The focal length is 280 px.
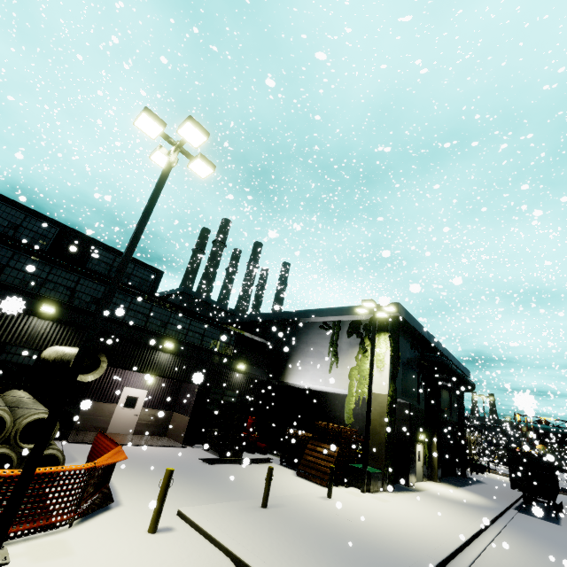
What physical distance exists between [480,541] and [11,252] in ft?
75.2

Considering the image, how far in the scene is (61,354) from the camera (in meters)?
10.5

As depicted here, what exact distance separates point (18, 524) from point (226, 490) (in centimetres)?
693

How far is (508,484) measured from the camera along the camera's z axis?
1192 inches

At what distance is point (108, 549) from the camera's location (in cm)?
584

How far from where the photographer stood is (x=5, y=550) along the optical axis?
202 inches

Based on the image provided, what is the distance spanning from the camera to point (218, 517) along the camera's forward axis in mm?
7984

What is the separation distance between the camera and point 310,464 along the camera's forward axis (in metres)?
15.4

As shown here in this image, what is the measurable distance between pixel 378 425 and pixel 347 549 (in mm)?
9832

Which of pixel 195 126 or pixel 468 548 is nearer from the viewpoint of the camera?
pixel 195 126

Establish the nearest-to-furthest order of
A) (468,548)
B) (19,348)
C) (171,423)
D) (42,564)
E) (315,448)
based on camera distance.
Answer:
(42,564) < (468,548) < (19,348) < (315,448) < (171,423)

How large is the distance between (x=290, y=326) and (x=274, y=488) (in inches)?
545

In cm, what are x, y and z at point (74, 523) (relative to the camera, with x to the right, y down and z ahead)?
(-482, 553, 655)

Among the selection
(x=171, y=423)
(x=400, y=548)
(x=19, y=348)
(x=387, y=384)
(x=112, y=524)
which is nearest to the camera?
(x=112, y=524)

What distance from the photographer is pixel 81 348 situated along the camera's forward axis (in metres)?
6.16

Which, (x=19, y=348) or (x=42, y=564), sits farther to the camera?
(x=19, y=348)

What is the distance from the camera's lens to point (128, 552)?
19.3ft

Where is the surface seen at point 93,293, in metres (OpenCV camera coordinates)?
(-9.83, 0.53, 14.67)

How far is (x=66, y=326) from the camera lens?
533 inches

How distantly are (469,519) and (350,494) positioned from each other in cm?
570

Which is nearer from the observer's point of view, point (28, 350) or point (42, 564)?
point (42, 564)

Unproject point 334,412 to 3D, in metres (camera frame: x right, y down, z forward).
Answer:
(4.21, 10.66, 23.44)

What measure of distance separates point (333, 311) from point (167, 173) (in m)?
16.0
